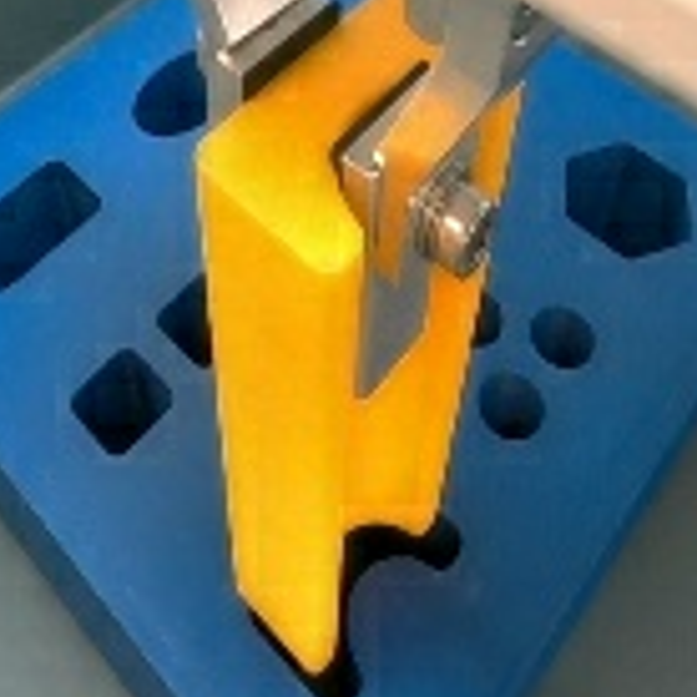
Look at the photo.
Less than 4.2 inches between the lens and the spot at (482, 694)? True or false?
False

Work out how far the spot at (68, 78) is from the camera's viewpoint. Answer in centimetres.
Its depth is about 29.3 centimetres.

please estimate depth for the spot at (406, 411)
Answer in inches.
Roughly 6.8 inches from the viewpoint.

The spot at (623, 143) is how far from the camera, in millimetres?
I'd estimate 284 millimetres.

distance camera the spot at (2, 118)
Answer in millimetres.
I'd estimate 281 millimetres.

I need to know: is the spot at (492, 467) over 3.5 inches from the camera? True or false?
True

